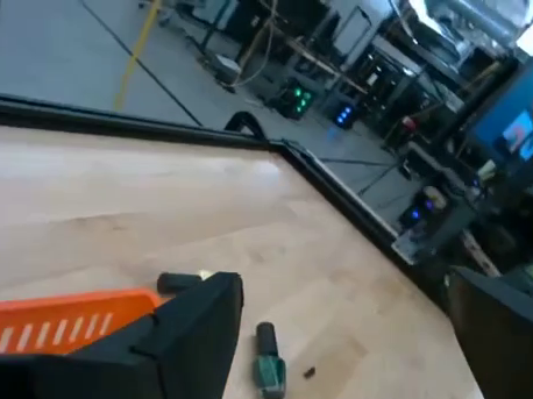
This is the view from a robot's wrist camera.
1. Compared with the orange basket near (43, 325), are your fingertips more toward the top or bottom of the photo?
top
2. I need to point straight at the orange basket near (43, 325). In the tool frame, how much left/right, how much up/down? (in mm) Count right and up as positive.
(-128, -48)
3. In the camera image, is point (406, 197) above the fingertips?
yes
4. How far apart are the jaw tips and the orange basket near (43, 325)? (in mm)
143
